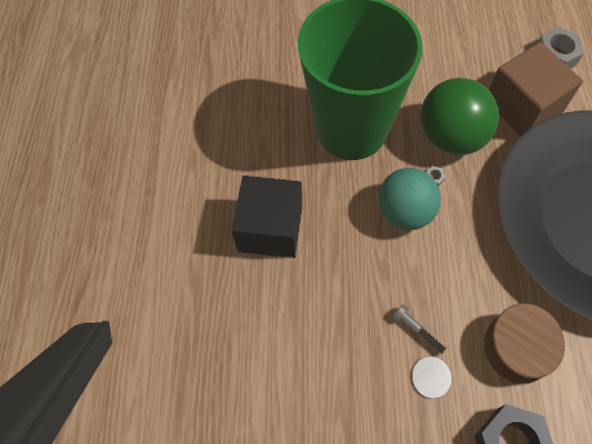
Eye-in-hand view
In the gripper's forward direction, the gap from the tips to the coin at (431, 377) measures 23 centimetres.
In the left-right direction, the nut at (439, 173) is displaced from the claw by 6 centimetres to the right.
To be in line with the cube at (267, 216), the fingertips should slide 5 centimetres to the left.
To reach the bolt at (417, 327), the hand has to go right.
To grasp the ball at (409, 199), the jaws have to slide right.
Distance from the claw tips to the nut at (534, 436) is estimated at 31 centimetres.
